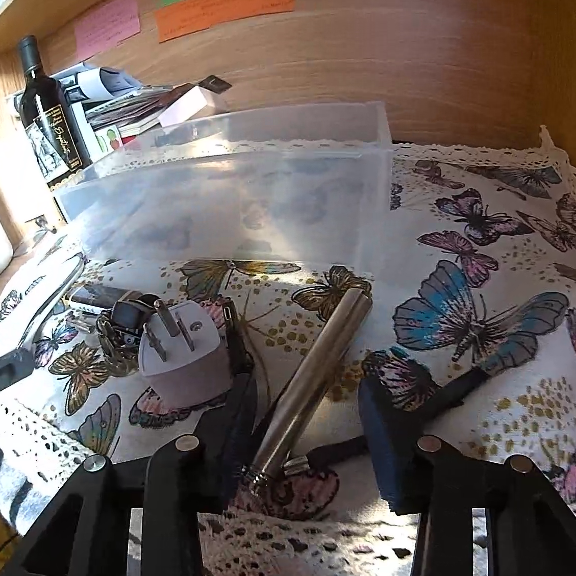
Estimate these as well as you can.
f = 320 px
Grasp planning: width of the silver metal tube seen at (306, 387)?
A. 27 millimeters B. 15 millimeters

B

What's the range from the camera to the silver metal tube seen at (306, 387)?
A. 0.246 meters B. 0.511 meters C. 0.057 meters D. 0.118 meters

D

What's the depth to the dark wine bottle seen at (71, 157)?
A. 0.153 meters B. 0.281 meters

B

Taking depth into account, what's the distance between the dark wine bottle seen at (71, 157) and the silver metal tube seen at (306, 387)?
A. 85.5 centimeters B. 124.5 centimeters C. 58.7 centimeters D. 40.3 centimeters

D

